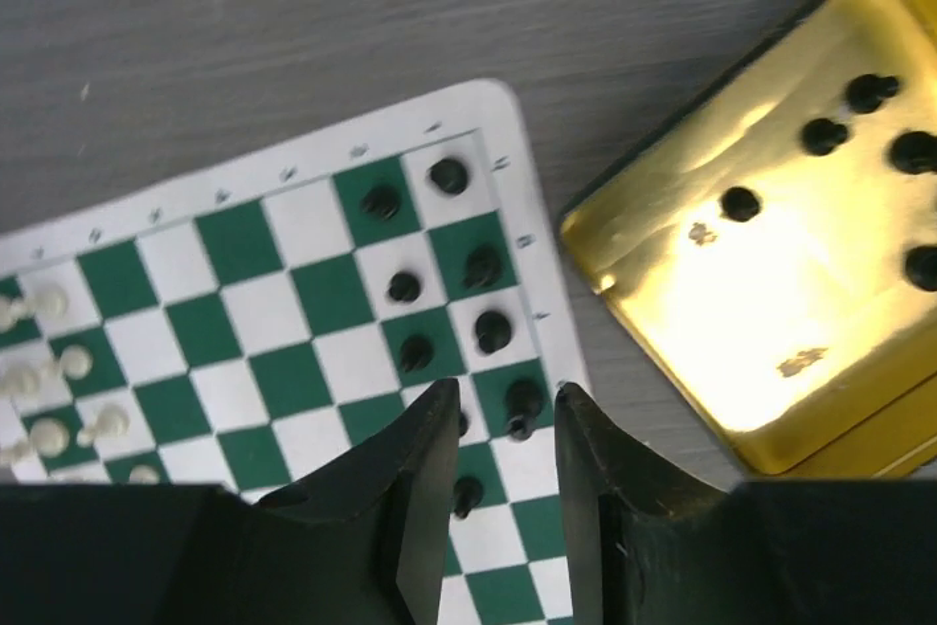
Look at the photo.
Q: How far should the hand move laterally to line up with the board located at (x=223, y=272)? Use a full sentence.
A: To line the gripper up with the board located at (x=223, y=272), it needs to move 144 mm left.
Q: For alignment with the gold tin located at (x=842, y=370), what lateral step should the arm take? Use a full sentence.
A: The lateral move that lines the hand up with the gold tin located at (x=842, y=370) is 158 mm right.
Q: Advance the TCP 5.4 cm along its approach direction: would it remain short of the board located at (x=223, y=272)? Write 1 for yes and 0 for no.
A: 1
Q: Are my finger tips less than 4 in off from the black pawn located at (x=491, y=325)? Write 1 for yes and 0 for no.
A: 0
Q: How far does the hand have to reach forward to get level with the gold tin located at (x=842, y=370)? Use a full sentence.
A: The approach-axis offset between the TCP and the gold tin located at (x=842, y=370) is 73 mm.
